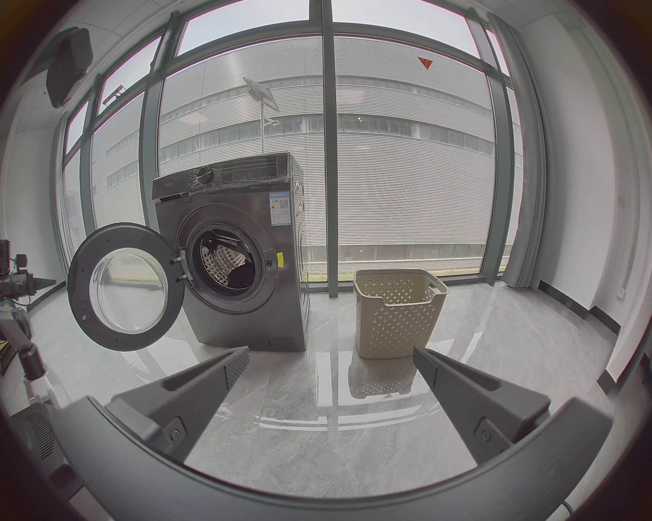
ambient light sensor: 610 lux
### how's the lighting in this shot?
bright daylight, a bit hazy

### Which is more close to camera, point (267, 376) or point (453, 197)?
Point (267, 376).

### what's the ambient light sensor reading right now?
610 lux

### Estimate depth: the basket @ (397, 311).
The basket @ (397, 311) sits about 62.1 cm away.

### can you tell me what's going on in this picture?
a gripper is facing a dark front-loading washing machine with its door open and a beige basket beside it, in a room with big windows.

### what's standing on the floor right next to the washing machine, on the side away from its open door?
a plastic laundry basket

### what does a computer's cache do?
it keeps often-used data close at hand so it can be fetched faster.

